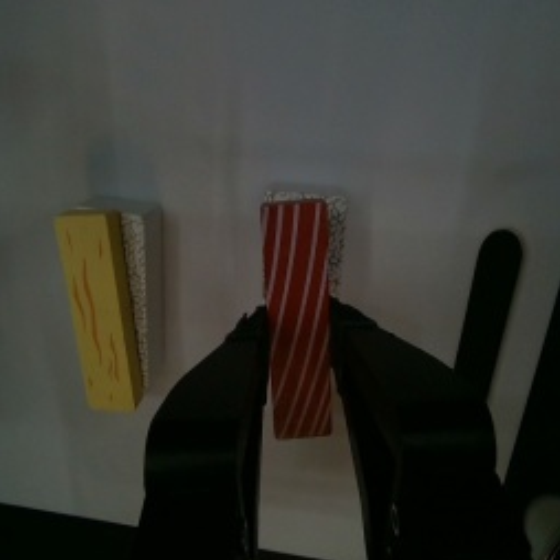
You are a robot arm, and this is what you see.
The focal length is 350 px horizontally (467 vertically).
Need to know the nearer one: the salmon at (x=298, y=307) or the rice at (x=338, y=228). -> The salmon, by the look of it.
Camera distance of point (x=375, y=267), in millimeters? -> I'd say 177 millimeters.
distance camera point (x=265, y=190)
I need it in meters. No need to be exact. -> About 0.17 meters from the camera.
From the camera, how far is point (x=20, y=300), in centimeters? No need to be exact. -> 21 centimeters from the camera.
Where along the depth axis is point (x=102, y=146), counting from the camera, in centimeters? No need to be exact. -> About 18 centimeters.
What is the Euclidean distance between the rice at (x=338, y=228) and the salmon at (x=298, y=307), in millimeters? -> ~51 millimeters
